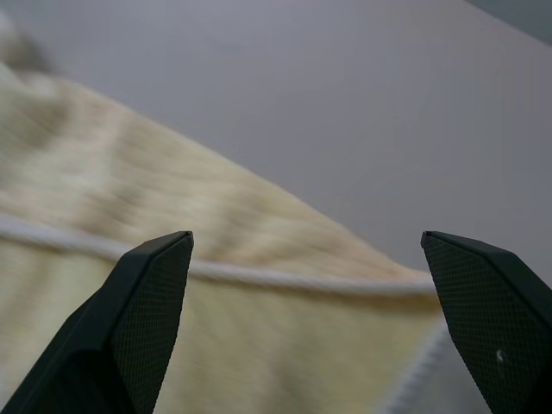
Seen from the camera, the spot at pixel <28, 166> lies at a depth of 7 inches.
The camera sees the spot at pixel <306, 376> at a depth of 6 inches.
From the lens, the spot at pixel <169, 223> is about 7 inches away.
Looking through the camera, the spot at pixel <282, 313> is about 6 inches away.
The camera's distance to the spot at pixel <300, 277> comes out to 7 inches.
From where the picture was taken, the spot at pixel <72, 216> is about 7 inches away.
